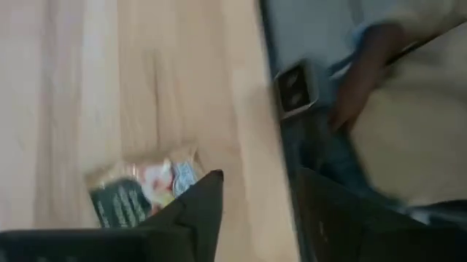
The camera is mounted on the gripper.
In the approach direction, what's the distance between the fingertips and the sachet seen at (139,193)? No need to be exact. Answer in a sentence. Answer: Measured along the approach axis, the fingertips are short of the sachet seen at (139,193) by 5 centimetres.
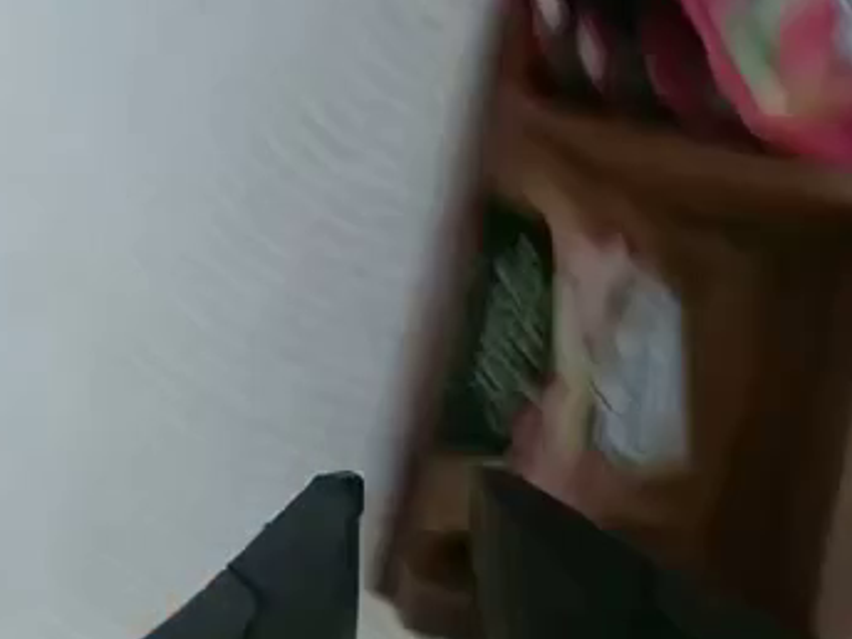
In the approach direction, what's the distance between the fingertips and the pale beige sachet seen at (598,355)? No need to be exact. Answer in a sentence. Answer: Measured along the approach axis, the fingertips are short of the pale beige sachet seen at (598,355) by 3 centimetres.
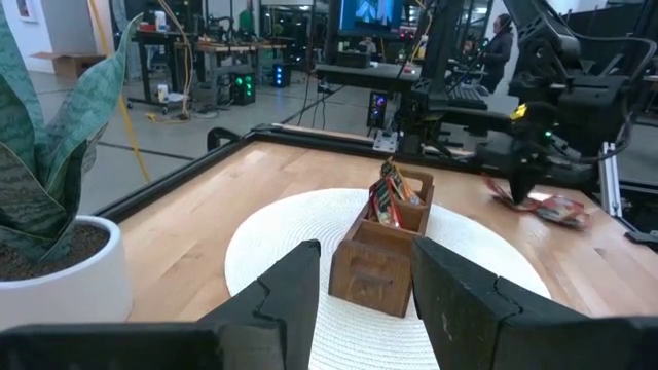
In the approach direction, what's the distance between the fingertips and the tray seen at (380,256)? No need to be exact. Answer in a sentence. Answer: Measured along the approach axis, the fingertips are short of the tray seen at (380,256) by 17 centimetres.
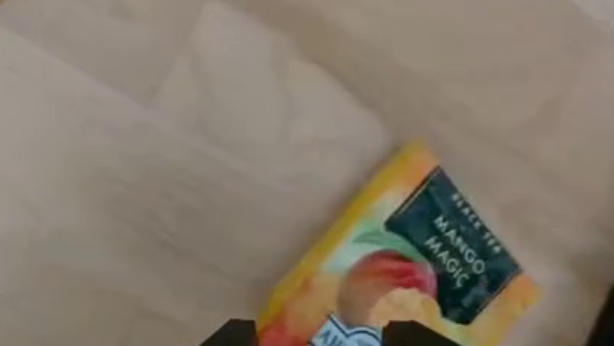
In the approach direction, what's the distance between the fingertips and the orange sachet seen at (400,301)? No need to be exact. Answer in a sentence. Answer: Measured along the approach axis, the fingertips are short of the orange sachet seen at (400,301) by 2 centimetres.
